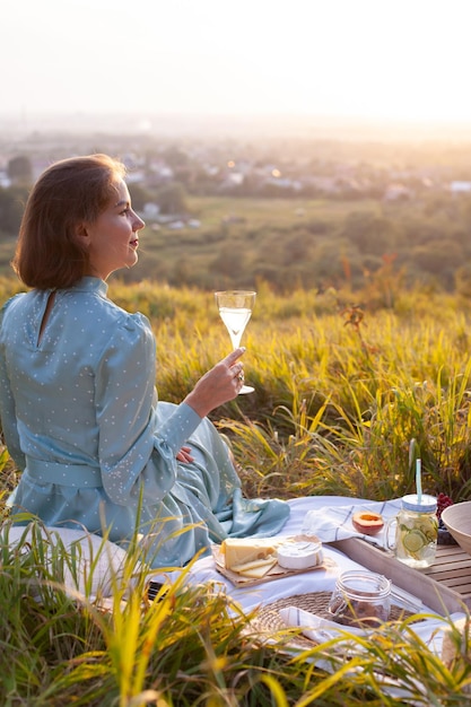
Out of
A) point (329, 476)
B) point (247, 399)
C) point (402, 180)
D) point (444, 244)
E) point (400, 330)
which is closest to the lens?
point (329, 476)

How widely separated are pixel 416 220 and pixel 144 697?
138ft

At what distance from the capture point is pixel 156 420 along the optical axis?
2816 millimetres

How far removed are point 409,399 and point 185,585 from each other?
5.10 feet

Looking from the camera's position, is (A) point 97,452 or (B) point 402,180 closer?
(A) point 97,452

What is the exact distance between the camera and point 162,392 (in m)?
4.39

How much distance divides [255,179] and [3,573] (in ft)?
174

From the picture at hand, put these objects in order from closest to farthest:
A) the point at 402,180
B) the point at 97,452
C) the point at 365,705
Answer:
1. the point at 365,705
2. the point at 97,452
3. the point at 402,180

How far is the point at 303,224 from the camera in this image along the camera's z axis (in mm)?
44625

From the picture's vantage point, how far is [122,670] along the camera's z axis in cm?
136

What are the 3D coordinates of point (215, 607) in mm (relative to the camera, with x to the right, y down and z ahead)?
(-48, 597, 1831)

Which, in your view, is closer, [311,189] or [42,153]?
[311,189]

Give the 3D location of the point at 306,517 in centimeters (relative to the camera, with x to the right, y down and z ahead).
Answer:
(25, 58, 276)

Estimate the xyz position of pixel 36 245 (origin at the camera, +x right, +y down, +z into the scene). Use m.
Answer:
(-0.60, -0.32, 2.33)

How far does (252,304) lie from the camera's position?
2564 millimetres

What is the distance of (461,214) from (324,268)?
11624 millimetres

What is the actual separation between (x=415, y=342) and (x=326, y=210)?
45.6m

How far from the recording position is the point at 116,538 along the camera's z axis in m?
2.47

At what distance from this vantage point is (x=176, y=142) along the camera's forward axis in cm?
7938

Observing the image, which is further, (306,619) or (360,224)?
(360,224)

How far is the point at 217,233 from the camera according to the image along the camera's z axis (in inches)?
1741

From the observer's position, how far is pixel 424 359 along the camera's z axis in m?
4.21

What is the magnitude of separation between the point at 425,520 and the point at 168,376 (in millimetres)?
2400
